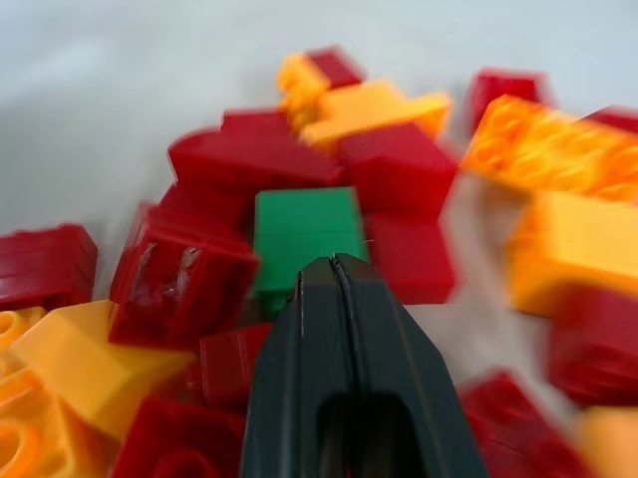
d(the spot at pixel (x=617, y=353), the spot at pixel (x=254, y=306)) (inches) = 3.7
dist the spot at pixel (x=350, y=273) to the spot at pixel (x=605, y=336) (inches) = 2.8
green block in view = Yes
